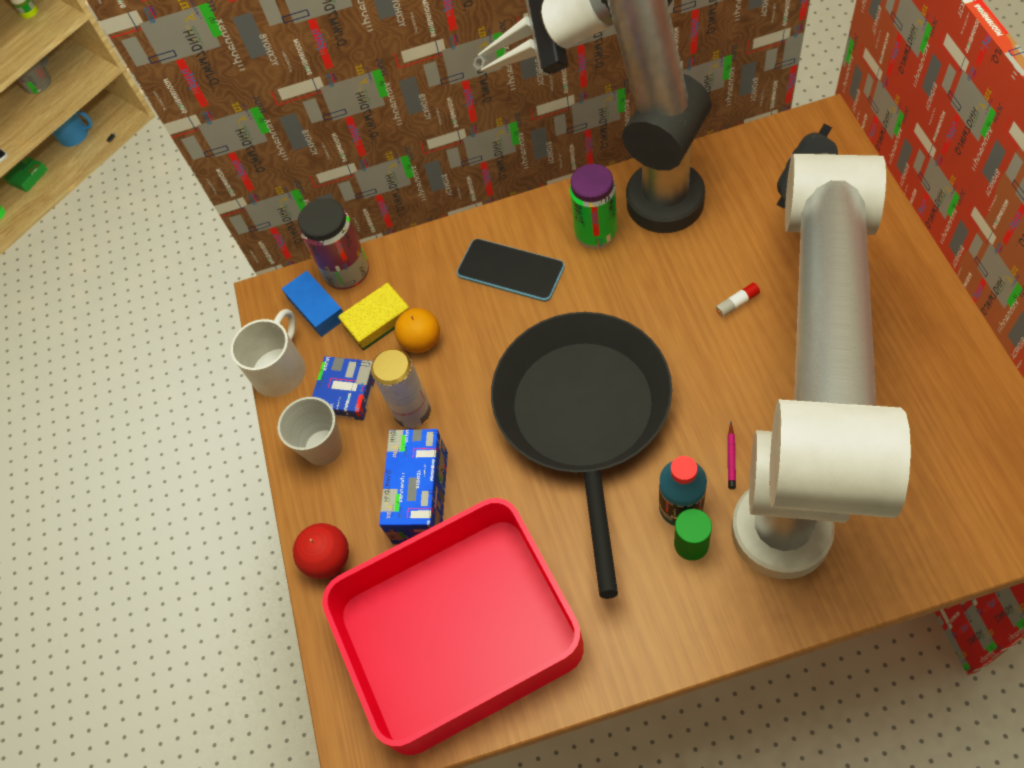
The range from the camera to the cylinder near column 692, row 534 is 3.8ft.
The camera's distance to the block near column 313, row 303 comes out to 4.7ft.
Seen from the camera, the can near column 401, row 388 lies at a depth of 4.1ft.
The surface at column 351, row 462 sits 4.4ft from the camera.
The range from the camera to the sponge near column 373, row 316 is 4.6ft.
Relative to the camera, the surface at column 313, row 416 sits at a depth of 4.4ft.
